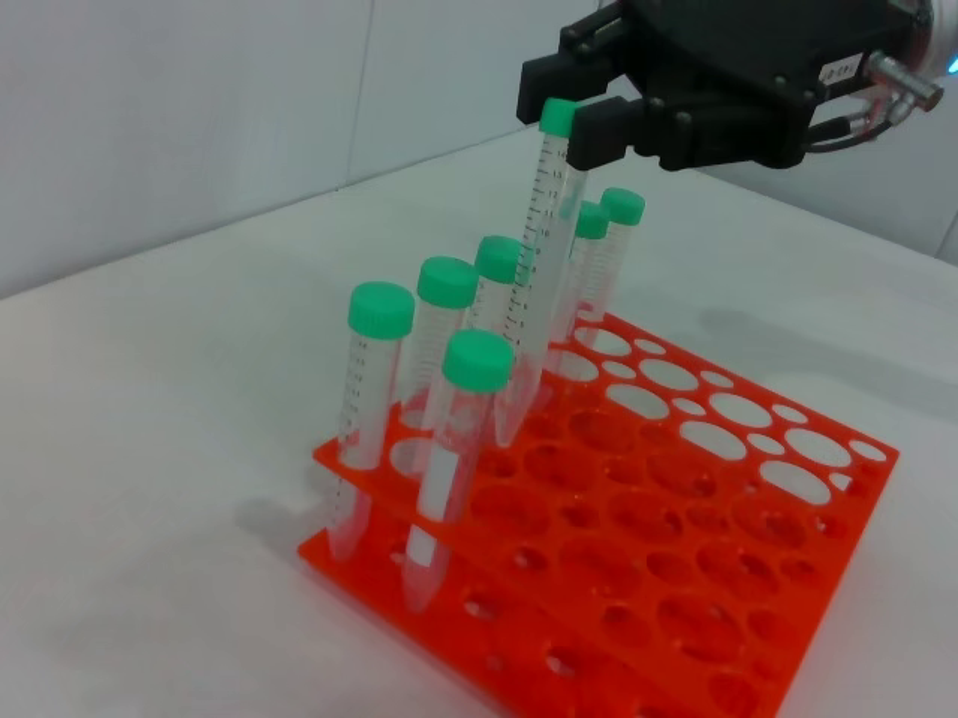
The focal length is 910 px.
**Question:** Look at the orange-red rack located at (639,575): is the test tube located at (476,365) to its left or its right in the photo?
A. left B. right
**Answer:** A

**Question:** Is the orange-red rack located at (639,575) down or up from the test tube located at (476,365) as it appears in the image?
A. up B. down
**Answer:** B

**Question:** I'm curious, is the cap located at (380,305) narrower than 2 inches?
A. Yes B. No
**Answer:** A

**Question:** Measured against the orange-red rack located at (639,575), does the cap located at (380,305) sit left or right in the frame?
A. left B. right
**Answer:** A

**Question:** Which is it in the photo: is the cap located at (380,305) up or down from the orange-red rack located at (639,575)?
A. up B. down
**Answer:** A

